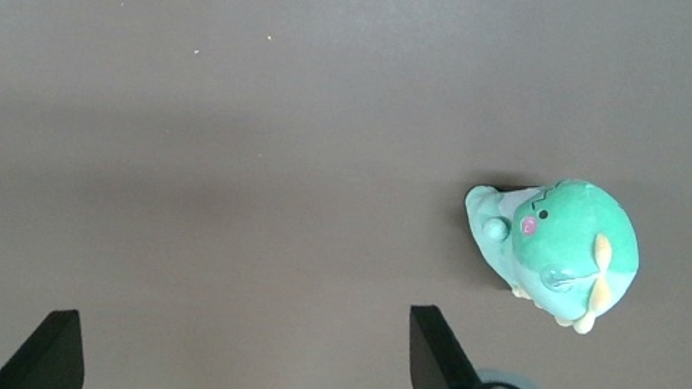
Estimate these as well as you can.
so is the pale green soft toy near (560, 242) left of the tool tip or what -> Nope
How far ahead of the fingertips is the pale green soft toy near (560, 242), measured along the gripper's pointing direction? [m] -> 0.301 m
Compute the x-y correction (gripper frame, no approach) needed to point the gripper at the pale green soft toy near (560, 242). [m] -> Right by 0.251 m, then down by 0.086 m
